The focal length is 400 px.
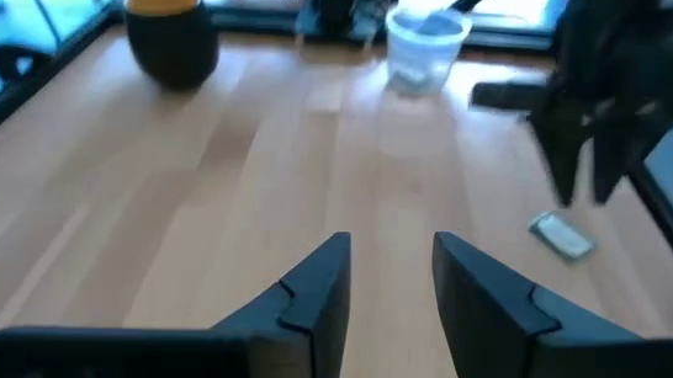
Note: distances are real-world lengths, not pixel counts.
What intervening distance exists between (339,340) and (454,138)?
423 millimetres

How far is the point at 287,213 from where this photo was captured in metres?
0.381

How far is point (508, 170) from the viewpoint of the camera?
1.433 ft

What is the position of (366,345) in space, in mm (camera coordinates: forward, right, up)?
(297, 22, -116)

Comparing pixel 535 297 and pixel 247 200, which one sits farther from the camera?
pixel 247 200

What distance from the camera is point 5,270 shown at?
1.074 feet

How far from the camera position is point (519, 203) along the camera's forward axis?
40.3 centimetres

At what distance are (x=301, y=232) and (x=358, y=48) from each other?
1.213 feet

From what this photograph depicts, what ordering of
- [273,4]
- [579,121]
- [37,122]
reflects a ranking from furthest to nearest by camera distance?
[273,4] > [37,122] > [579,121]

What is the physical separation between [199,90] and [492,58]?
44.3 centimetres

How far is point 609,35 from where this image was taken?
25.1 centimetres

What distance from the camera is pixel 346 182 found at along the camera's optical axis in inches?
16.30

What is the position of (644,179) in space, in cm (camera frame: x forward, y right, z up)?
(42.7, 33.7, 1.1)

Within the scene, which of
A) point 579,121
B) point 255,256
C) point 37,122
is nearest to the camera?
point 579,121

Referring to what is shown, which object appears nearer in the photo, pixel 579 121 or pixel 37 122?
pixel 579 121

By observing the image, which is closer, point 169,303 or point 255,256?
point 169,303

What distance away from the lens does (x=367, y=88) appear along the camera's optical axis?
54.2 cm

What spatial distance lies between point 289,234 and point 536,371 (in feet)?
1.041

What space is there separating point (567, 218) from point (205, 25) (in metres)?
0.456

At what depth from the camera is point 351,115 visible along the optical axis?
0.496 metres

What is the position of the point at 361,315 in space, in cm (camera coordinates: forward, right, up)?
(31.3, 2.0, -9.9)

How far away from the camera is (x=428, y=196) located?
404 mm

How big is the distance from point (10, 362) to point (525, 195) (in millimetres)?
438
